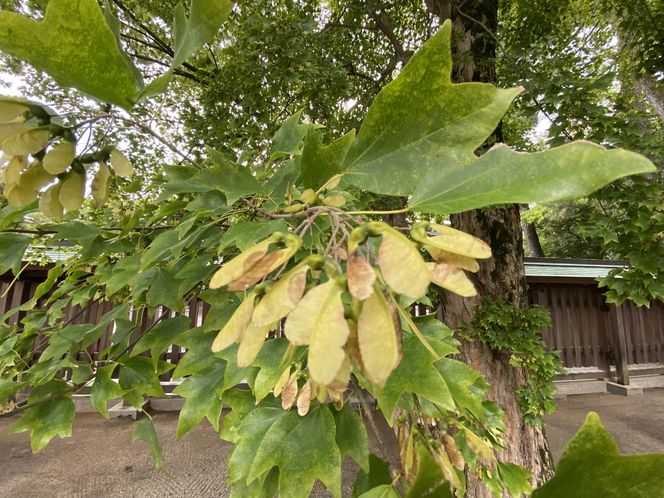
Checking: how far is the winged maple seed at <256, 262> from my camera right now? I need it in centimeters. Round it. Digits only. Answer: 8
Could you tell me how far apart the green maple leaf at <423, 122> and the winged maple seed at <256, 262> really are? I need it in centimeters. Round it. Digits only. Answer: 5
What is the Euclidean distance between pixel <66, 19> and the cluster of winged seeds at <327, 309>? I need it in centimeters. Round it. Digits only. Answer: 9
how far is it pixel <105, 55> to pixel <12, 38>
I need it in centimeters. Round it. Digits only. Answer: 2
